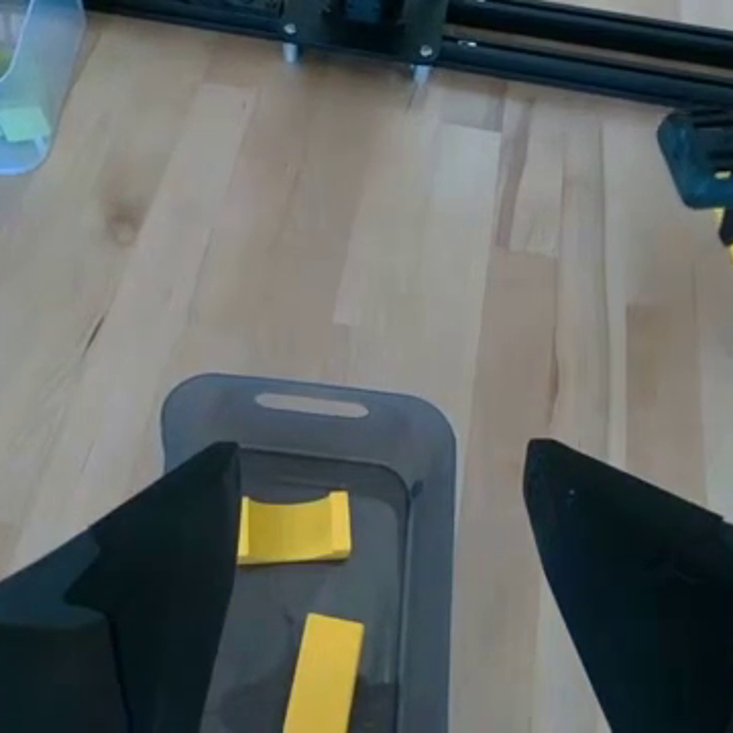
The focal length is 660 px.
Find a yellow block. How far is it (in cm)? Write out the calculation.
Location: (320, 701)
Endpoints: (296, 672), (352, 683)
Apparent size = √((352 − 296)² + (683 − 672)²) = 57 px
Physical size ≈ 2.8 cm
Depth = focal length × physical size / apparent size = 660 × 2.8 / 57 = 32.4 cm
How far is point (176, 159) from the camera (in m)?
0.48
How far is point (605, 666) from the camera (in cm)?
8.6
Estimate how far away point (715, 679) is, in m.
0.07
